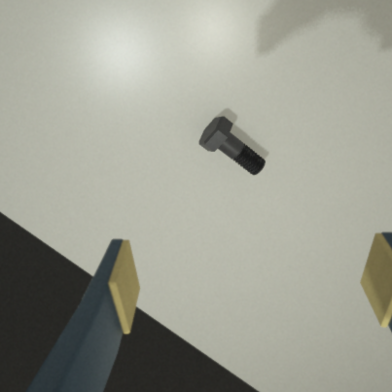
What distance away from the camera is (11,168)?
345mm

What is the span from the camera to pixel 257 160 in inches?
12.18

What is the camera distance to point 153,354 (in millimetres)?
1623

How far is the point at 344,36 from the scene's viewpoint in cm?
26.5

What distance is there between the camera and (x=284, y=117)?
0.306 metres

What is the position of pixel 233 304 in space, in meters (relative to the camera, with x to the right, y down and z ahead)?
(0.054, 0.151, 0.460)

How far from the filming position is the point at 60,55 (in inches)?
11.11

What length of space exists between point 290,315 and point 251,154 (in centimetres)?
28.4

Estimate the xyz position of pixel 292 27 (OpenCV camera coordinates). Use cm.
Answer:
(8.0, -13.9, 26.3)

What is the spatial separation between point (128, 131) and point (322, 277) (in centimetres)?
30.9

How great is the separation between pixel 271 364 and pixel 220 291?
0.204m

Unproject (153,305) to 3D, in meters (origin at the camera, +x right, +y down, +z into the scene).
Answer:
(-0.058, 0.152, 0.464)

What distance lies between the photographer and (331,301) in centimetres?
45.4

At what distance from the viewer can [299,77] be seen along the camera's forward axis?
0.285m

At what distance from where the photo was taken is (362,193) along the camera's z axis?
35.3cm
